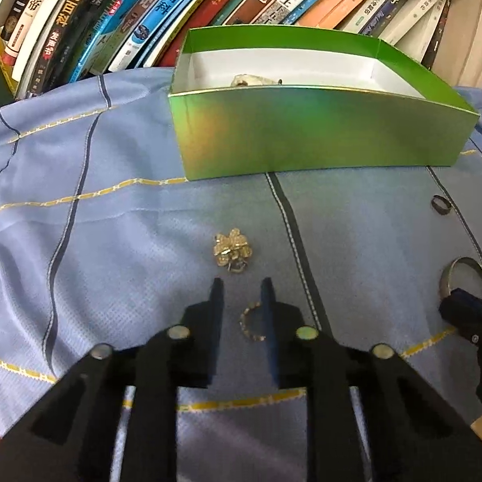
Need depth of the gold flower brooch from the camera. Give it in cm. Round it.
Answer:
14 centimetres
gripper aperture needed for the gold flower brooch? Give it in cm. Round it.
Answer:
2 centimetres
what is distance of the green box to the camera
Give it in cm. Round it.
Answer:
17 centimetres
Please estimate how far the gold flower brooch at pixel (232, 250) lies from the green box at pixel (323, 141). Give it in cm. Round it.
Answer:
10 centimetres
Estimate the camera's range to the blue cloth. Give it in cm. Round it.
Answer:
17 centimetres
